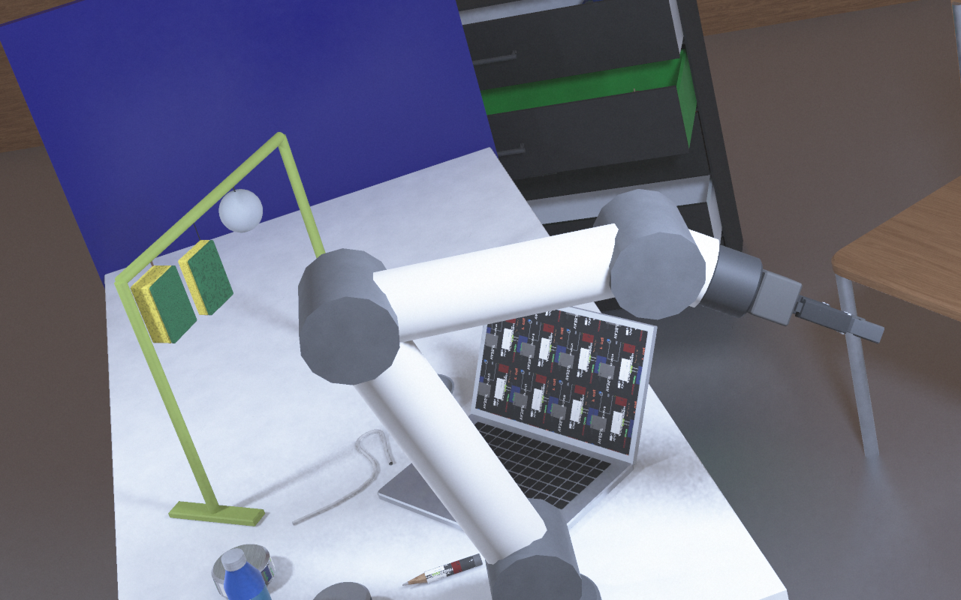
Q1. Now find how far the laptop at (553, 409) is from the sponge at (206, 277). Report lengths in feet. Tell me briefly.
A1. approx 1.8 ft

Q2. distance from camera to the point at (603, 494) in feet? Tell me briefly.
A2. Looks like 7.2 ft.

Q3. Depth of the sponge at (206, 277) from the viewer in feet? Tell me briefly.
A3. About 7.7 ft from the camera.

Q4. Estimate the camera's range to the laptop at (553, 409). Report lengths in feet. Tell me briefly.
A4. The camera is 7.7 ft from the laptop at (553, 409).

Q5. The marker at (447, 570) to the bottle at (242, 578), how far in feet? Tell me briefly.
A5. Approximately 0.9 ft.

